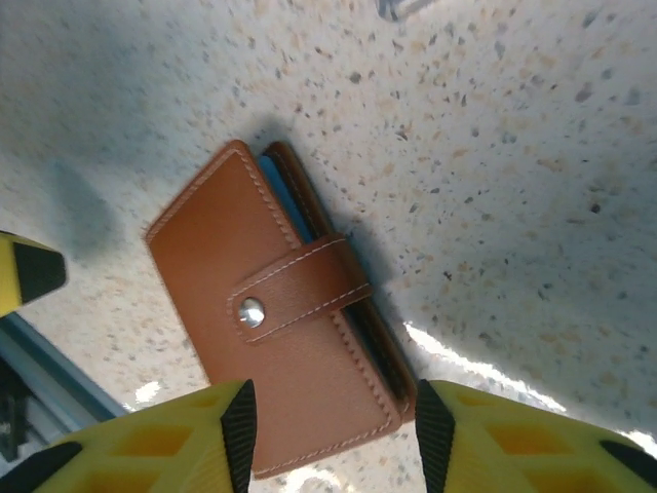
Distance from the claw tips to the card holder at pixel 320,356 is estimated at 0.03 m.
